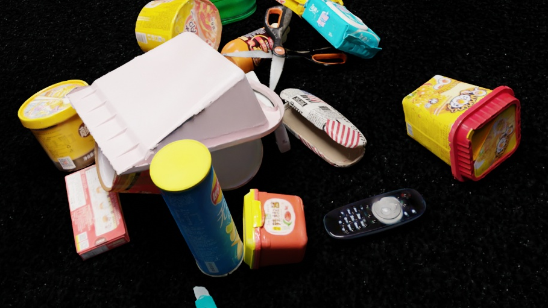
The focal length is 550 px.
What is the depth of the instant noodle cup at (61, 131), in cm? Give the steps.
Opposite edges: (64, 81), (64, 171)
Actual size across the line of sight ~ 14.8 cm
Size in pixels = 171 - 81 = 90 px
Distance from the camera = focal length * actual size / size in pixels = 550 * 14.8 / 90 = 90.4 cm
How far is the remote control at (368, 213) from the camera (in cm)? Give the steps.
Opposite edges: (325, 230), (424, 199)
Actual size across the line of sight ~ 13.8 cm
Size in pixels = sqrt((424 - 325)**2 + (230 - 199)**2) = 104 px
Distance from the camera = focal length * actual size / size in pixels = 550 * 13.8 / 104 = 73.0 cm
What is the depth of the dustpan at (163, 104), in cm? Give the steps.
Opposite edges: (103, 154), (255, 75)
Actual size across the line of sight ~ 24.5 cm
Size in pixels = sqrt((255 - 103)**2 + (154 - 75)**2) = 171 px
Distance from the camera = focal length * actual size / size in pixels = 550 * 24.5 / 171 = 78.8 cm
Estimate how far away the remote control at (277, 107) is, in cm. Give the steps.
Opposite edges: (253, 71), (288, 150)
Actual size across the line of sight ~ 14.0 cm
Size in pixels = sqrt((288 - 253)**2 + (150 - 71)**2) = 86 px
Distance from the camera = focal length * actual size / size in pixels = 550 * 14.0 / 86 = 89.5 cm
